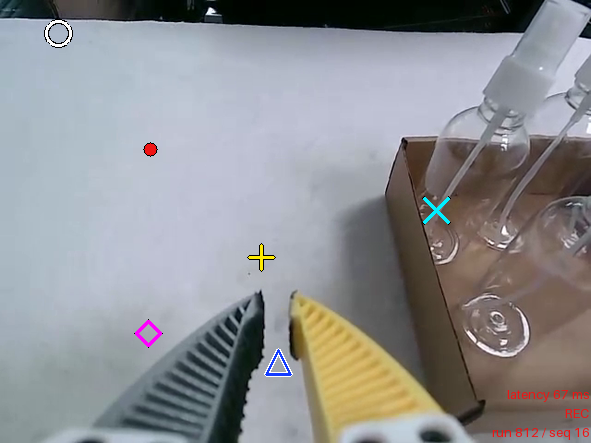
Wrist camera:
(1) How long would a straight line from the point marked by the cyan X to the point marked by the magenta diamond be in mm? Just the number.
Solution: 175
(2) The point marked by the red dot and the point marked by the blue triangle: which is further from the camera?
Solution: point marked by the red dot
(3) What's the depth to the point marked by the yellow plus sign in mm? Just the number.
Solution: 263
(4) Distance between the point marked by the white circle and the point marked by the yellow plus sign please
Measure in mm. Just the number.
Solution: 314
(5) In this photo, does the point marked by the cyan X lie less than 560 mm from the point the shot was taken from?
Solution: yes
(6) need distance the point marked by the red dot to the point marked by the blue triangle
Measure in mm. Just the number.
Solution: 186
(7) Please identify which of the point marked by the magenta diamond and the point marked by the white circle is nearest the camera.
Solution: point marked by the magenta diamond
